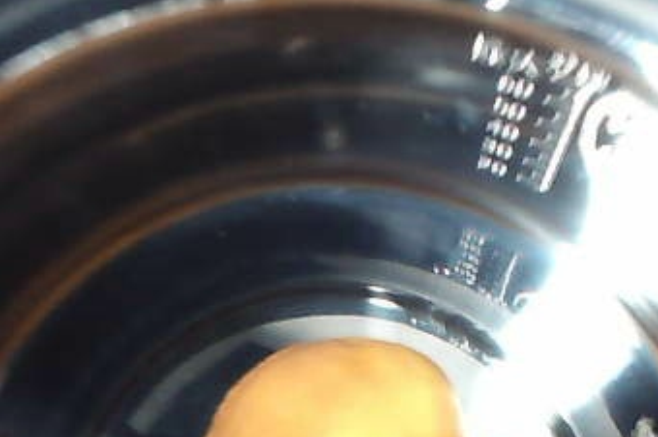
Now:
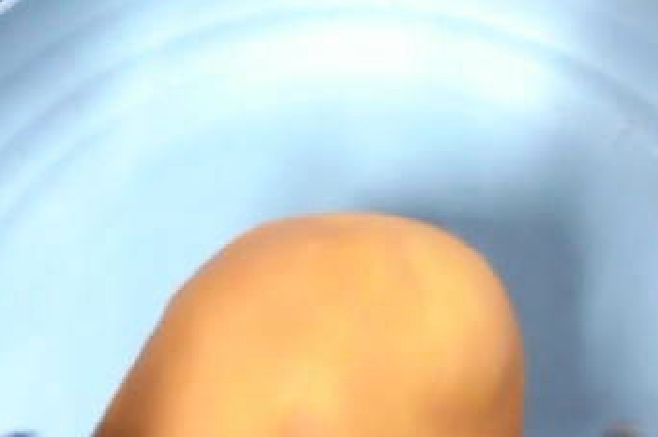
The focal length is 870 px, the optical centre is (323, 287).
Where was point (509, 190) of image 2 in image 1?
out of view
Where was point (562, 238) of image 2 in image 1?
out of view
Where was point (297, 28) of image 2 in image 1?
out of view
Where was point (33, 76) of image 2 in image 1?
out of view
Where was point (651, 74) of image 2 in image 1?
out of view
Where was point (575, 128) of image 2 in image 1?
out of view
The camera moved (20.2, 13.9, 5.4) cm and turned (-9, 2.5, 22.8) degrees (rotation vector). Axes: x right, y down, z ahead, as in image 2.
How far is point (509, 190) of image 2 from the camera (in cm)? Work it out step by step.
Same point in image 1: out of view, so can't triangulate
Estimated depth ≈ 16.1 cm
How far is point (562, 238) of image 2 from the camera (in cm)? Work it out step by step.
Same point in image 1: out of view, so can't triangulate
Estimated depth ≈ 15.9 cm
